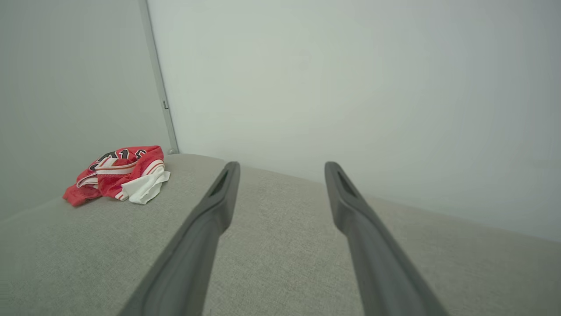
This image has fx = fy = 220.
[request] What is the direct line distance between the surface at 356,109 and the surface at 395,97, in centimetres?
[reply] 9.2 centimetres
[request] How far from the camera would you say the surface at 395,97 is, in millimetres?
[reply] 504 millimetres
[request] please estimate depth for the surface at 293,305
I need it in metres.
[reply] 0.219 metres
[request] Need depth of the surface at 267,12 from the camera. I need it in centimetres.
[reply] 59.4 centimetres
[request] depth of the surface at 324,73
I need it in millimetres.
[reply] 568 millimetres
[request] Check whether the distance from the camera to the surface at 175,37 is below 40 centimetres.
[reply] no
